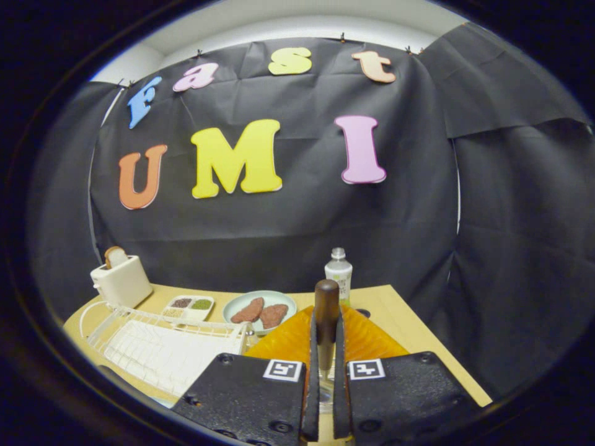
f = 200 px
Q1. Point to a divided white dish, then give the depth in cm.
A1. <188, 305>, 51.2 centimetres

Q2. camera to pixel <298, 142> distance pls
A2. about 65.2 centimetres

Q3. Who's closer to the camera, the wooden table @ <405, 325> or pixel <169, 262>?
A3. the wooden table @ <405, 325>

Q4. How much distance separates the camera from pixel <463, 283>?
A4. about 55.8 centimetres

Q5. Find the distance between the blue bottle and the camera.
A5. blue bottle not visible

Q6. At which pixel can you see the pale green plate, and how far away, in cm?
A6. <235, 305>, 52.1 centimetres

